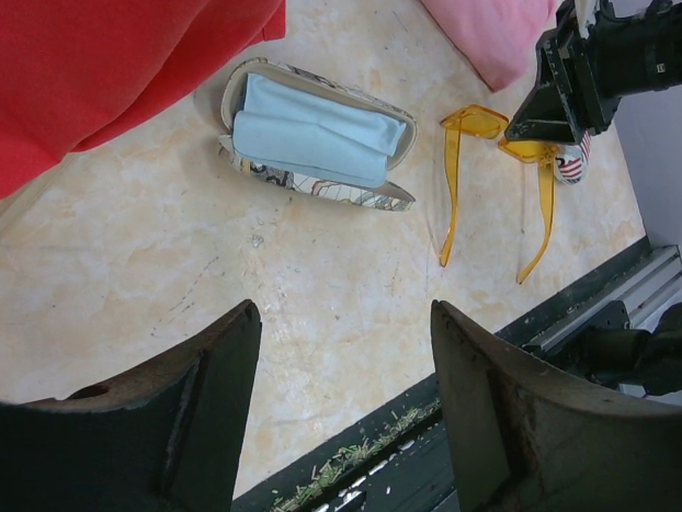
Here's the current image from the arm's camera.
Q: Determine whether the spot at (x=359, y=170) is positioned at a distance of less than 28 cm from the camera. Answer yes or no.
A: no
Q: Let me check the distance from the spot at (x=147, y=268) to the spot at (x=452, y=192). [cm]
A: approx. 29.3 cm
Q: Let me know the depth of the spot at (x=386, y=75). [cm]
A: approx. 40.7 cm
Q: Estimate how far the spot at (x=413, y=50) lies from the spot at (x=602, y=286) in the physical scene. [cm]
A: approx. 40.1 cm
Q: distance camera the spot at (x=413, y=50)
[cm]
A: approx. 43.0 cm
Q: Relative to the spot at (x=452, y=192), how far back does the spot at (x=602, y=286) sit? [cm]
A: approx. 13.9 cm
